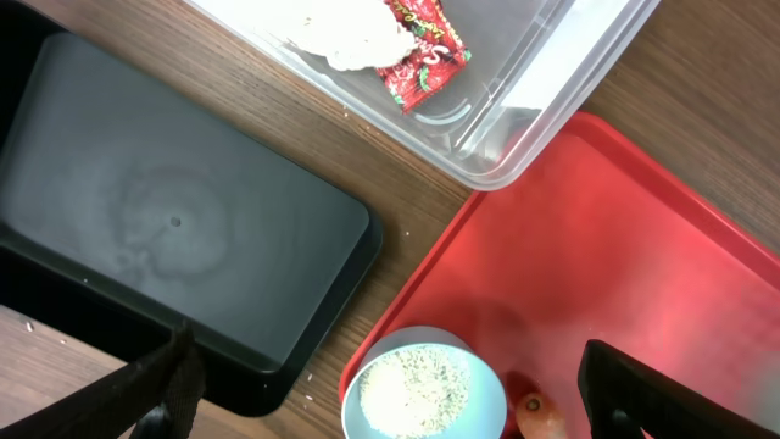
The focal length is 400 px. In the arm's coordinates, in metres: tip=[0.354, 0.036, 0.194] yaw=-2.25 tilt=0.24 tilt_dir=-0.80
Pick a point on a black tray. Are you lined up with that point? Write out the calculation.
Black tray: pixel (168, 226)
Spot straight below the gripper: (381, 206)
Error right in the image ≈ -0.158 m
Error up in the image ≈ -0.016 m
Image right, in the arm's axes = (cos(yaw), sin(yaw)) = (cos(-2.25), sin(-2.25)) = (-0.628, -0.778)
Image up, in the arm's axes = (-sin(yaw), cos(yaw)) = (0.778, -0.628)
Move = error right × image right + error up × image up = -0.158 × (-0.628, -0.778) + (-0.016) × (0.778, -0.628) = (0.087, 0.133) m
Target = tip + move = (0.354, 0.036) + (0.087, 0.133) = (0.441, 0.169) m
Length of the move = √(0.087² + 0.133²) = 0.159 m
Lined up (within 0.02 m)? 0.159 ≥ 0.02, so no
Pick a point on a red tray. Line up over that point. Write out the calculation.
Red tray: pixel (591, 254)
Spot straight below the gripper: (381, 206)
Error right in the image ≈ 0.166 m
Error up in the image ≈ -0.037 m
Image right, in the arm's axes = (cos(yaw), sin(yaw)) = (cos(-2.25), sin(-2.25)) = (-0.628, -0.778)
Image up, in the arm's axes = (-sin(yaw), cos(yaw)) = (0.778, -0.628)
Move = error right × image right + error up × image up = 0.166 × (-0.628, -0.778) + (-0.037) × (0.778, -0.628) = (-0.133, -0.106) m
Target = tip + move = (0.354, 0.036) + (-0.133, -0.106) = (0.221, -0.070) m
Length of the move = √((-0.133)² + (-0.106)²) = 0.170 m
Lined up to begin with (within 0.02 m)? 0.170 ≥ 0.02, so no
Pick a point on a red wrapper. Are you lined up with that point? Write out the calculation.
Red wrapper: pixel (416, 78)
Spot straight below the gripper: (381, 206)
Error right in the image ≈ 0.021 m
Error up in the image ≈ 0.088 m
Image right, in the arm's axes = (cos(yaw), sin(yaw)) = (cos(-2.25), sin(-2.25)) = (-0.628, -0.778)
Image up, in the arm's axes = (-sin(yaw), cos(yaw)) = (0.778, -0.628)
Move = error right × image right + error up × image up = 0.021 × (-0.628, -0.778) + 0.088 × (0.778, -0.628) = (0.055, -0.072) m
Target = tip + move = (0.354, 0.036) + (0.055, -0.072) = (0.409, -0.036) m
Length of the move = √(0.055² + (-0.072)²) = 0.091 m
Lined up (within 0.02 m)? 0.091 ≥ 0.02, so no
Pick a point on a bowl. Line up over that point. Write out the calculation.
Bowl: pixel (480, 421)
Spot straight below the gripper: (381, 206)
Error right in the image ≈ 0.081 m
Error up in the image ≈ -0.169 m
Image right, in the arm's axes = (cos(yaw), sin(yaw)) = (cos(-2.25), sin(-2.25)) = (-0.628, -0.778)
Image up, in the arm's axes = (-sin(yaw), cos(yaw)) = (0.778, -0.628)
Move = error right × image right + error up × image up = 0.081 × (-0.628, -0.778) + (-0.169) × (0.778, -0.628) = (-0.182, 0.043) m
Target = tip + move = (0.354, 0.036) + (-0.182, 0.043) = (0.172, 0.079) m
Length of the move = √((-0.182)² + 0.043²) = 0.187 m
Lined up to begin with (within 0.02 m)? 0.187 ≥ 0.02, so no
